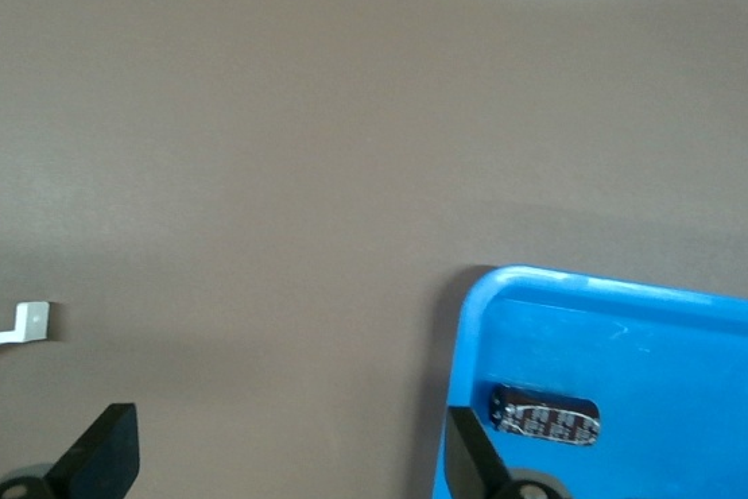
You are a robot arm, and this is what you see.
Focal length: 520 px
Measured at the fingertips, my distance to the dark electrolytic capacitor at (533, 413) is 22 centimetres.
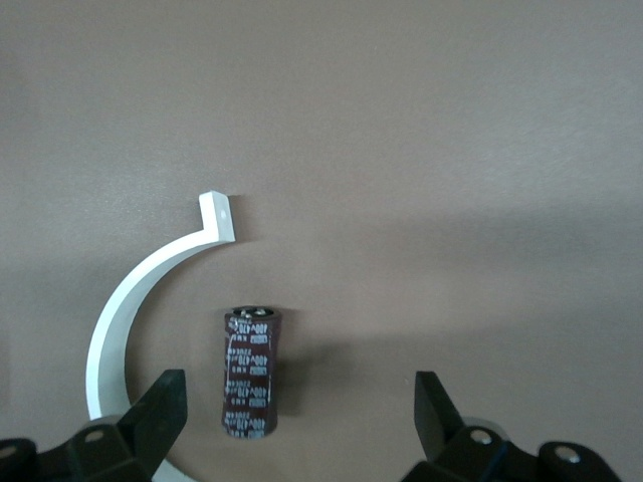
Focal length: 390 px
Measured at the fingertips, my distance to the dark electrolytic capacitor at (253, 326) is 4 centimetres.
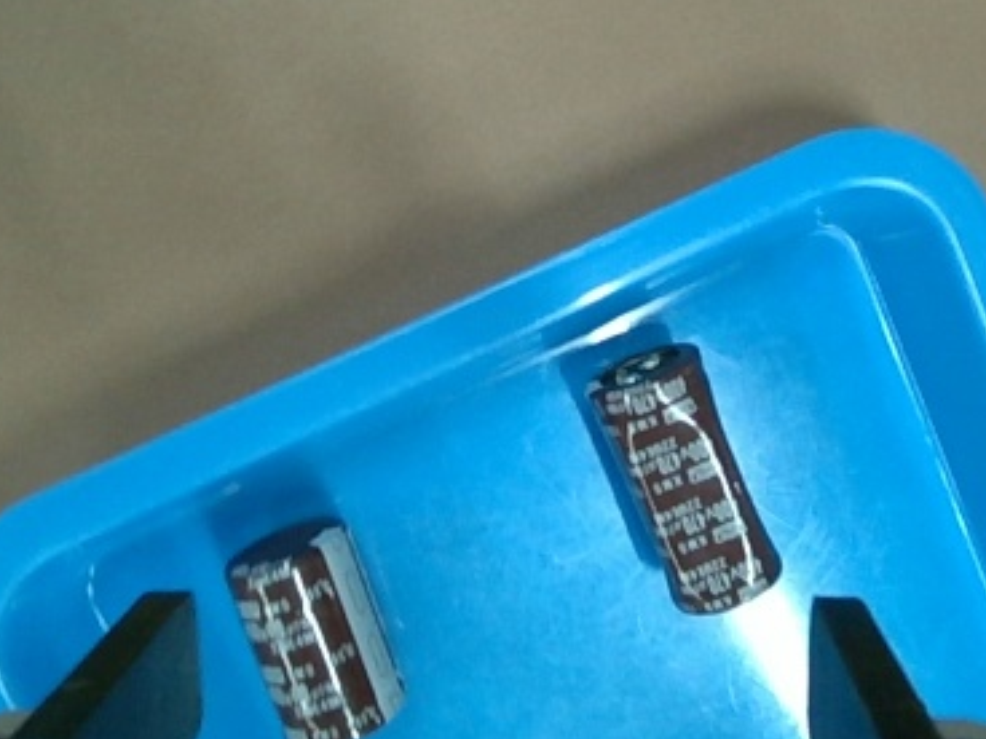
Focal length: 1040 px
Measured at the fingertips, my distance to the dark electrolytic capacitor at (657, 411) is 9 centimetres.
